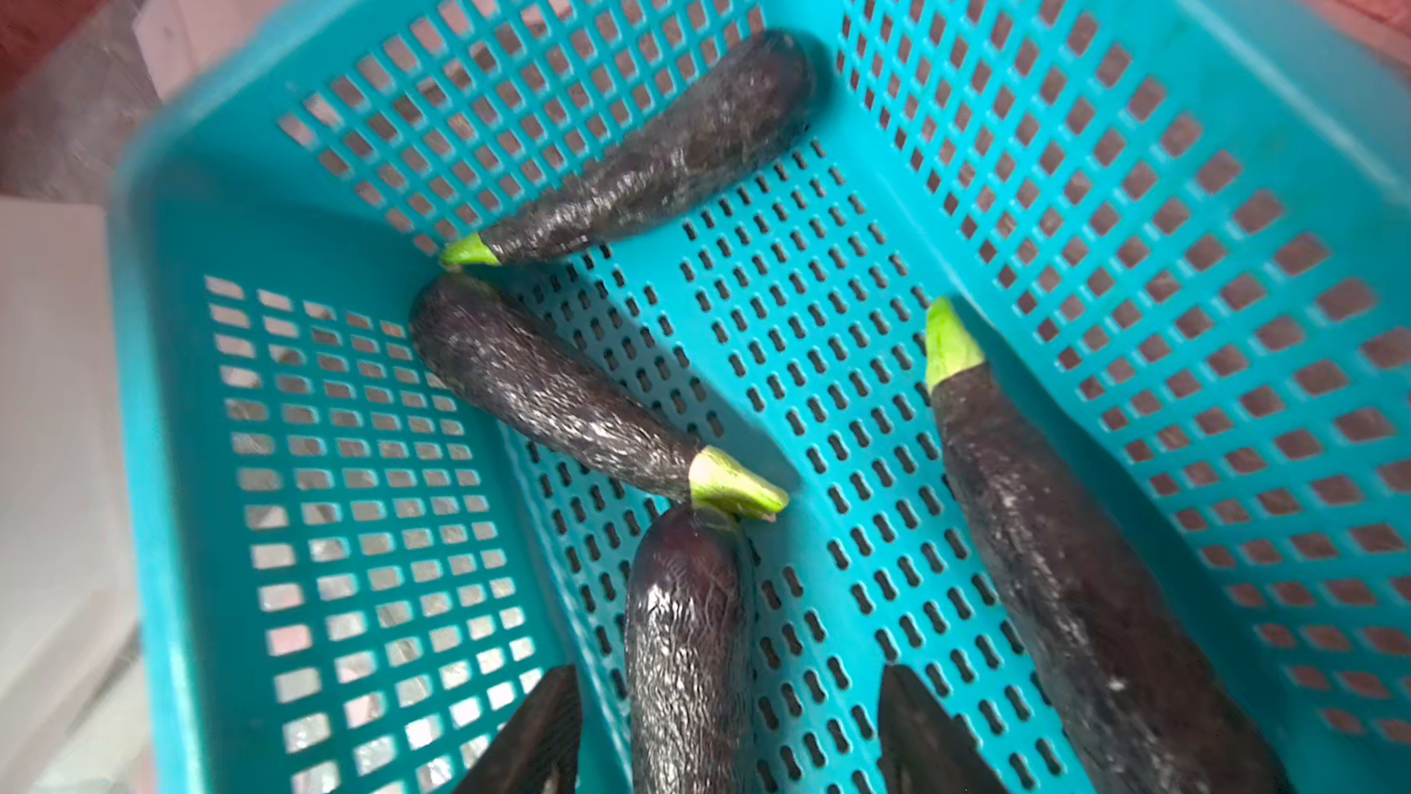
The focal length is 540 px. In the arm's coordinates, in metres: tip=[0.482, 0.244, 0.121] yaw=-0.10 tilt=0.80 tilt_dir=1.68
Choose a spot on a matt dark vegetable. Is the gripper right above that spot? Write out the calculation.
Matt dark vegetable: pixel (689, 586)
Going straight down, the gripper lands at: (790, 642)
Gap right in the picture ≈ -0.028 m
Gap up in the picture ≈ 0.018 m
Picture right, in the arm's axes = (cos(yaw), sin(yaw)) = (cos(-0.10), sin(-0.10)) = (0.995, -0.100)
Picture up, in the arm's axes = (-sin(yaw), cos(yaw)) = (0.100, 0.995)
Move = gap right * picture right + gap up * picture up = -0.028 * (0.995, -0.100) + 0.018 * (0.100, 0.995) = (-0.026, 0.021) m
Target = tip + move = (0.482, 0.244) + (-0.026, 0.021) = (0.456, 0.265) m
Length of the move = sqrt((-0.026)^2 + 0.021^2) = 0.033 m
Lined up (within 0.02 m)? 0.033 >= 0.02, so no
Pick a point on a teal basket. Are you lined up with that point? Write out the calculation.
Teal basket: pixel (1103, 148)
Going straight down, the gripper lands at: (790, 642)
Gap right in the picture ≈ 0.089 m
Gap up in the picture ≈ 0.115 m
Picture right, in the arm's axes = (cos(yaw), sin(yaw)) = (cos(-0.10), sin(-0.10)) = (0.995, -0.100)
Picture up, in the arm's axes = (-sin(yaw), cos(yaw)) = (0.100, 0.995)
Move = gap right * picture right + gap up * picture up = 0.089 * (0.995, -0.100) + 0.115 * (0.100, 0.995) = (0.100, 0.106) m
Target = tip + move = (0.482, 0.244) + (0.100, 0.106) = (0.582, 0.350) m
Length of the move = sqrt(0.100^2 + 0.106^2) = 0.146 m
Lined up (within 0.02 m)? 0.146 >= 0.02, so no
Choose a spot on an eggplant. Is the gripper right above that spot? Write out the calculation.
Eggplant: pixel (1184, 770)
Going straight down, the gripper lands at: (790, 642)
Gap right in the picture ≈ 0.095 m
Gap up in the picture ≈ -0.020 m
Picture right, in the arm's axes = (cos(yaw), sin(yaw)) = (cos(-0.10), sin(-0.10)) = (0.995, -0.100)
Picture up, in the arm's axes = (-sin(yaw), cos(yaw)) = (0.100, 0.995)
Move = gap right * picture right + gap up * picture up = 0.095 * (0.995, -0.100) + (-0.020) * (0.100, 0.995) = (0.093, -0.029) m
Target = tip + move = (0.482, 0.244) + (0.093, -0.029) = (0.575, 0.215) m
Length of the move = sqrt(0.093^2 + (-0.029)^2) = 0.097 m
Lined up (within 0.02 m)? 0.097 >= 0.02, so no
